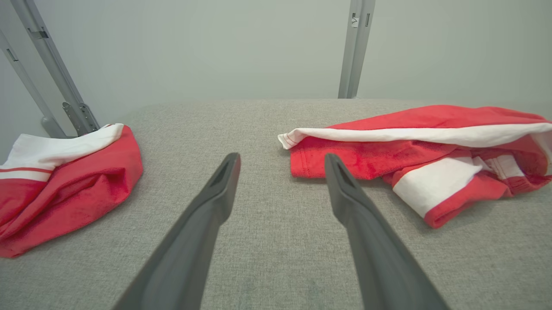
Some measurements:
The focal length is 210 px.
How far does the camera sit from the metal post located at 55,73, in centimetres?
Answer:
It's 62.7 cm away.
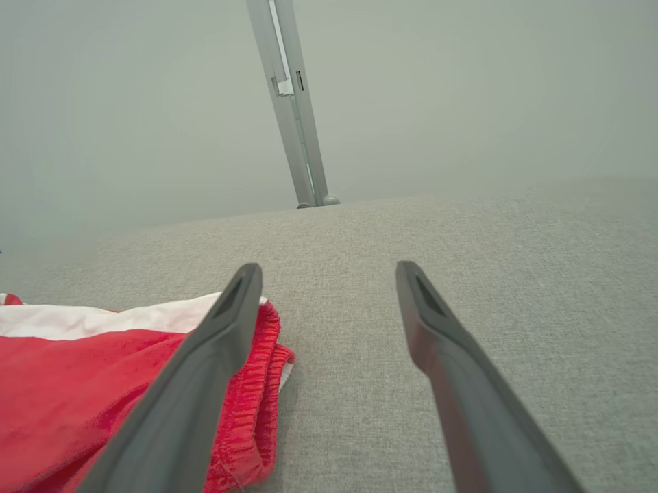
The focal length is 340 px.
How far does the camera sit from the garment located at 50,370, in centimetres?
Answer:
It's 21.7 cm away.
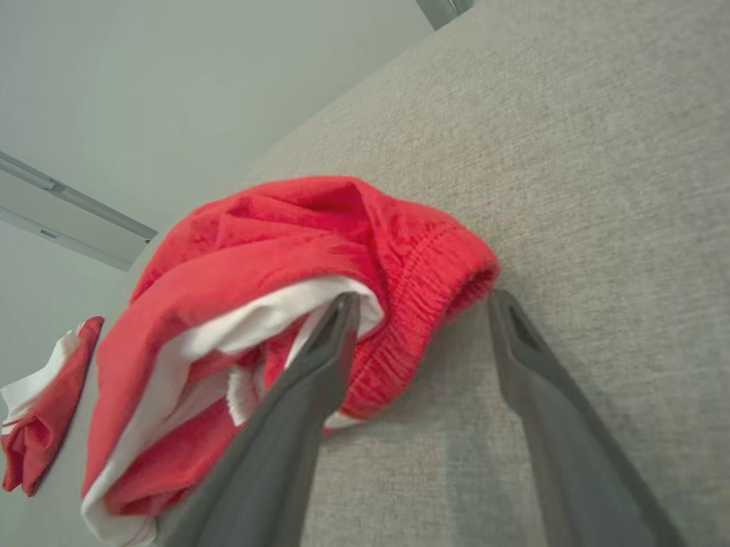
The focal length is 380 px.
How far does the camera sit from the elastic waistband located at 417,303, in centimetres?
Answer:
It's 10.9 cm away.
